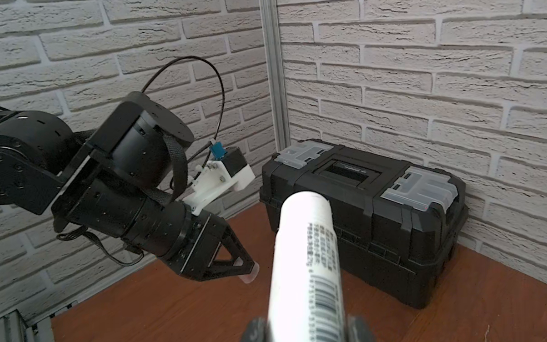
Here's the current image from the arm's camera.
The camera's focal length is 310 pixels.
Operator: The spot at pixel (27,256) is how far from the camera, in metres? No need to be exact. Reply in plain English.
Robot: The spot at pixel (27,256) sits about 0.70 metres away.
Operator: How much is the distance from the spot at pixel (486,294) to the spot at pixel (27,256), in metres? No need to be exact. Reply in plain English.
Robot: Estimated: 0.91 metres.
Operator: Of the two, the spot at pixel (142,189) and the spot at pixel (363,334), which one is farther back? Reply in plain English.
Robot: The spot at pixel (142,189).
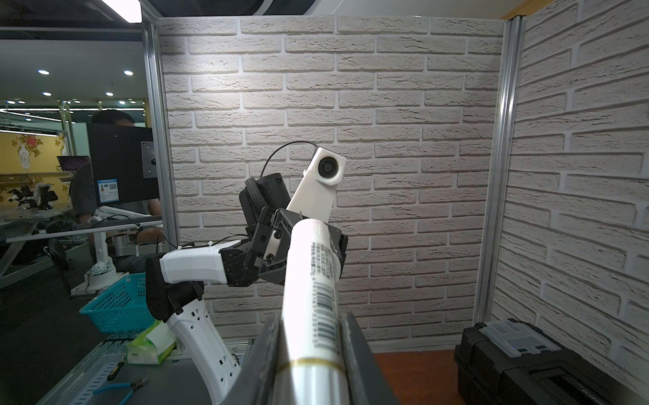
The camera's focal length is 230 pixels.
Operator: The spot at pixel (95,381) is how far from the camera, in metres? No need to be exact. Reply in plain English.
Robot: The spot at pixel (95,381) sits about 0.64 metres away.
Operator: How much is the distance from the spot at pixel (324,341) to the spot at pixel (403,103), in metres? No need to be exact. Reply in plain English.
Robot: Estimated: 0.75 metres.
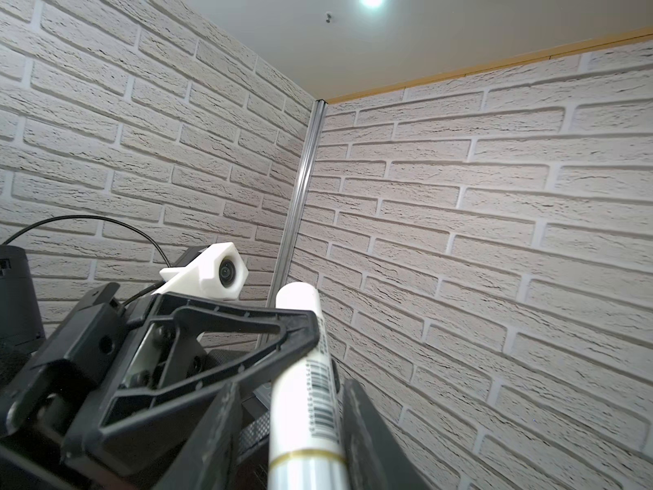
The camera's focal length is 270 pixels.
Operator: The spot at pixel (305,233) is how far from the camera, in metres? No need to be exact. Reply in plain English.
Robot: The spot at pixel (305,233) sits about 0.93 metres away.
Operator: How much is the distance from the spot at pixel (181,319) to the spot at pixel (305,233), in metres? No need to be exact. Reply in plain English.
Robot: Estimated: 0.81 metres.
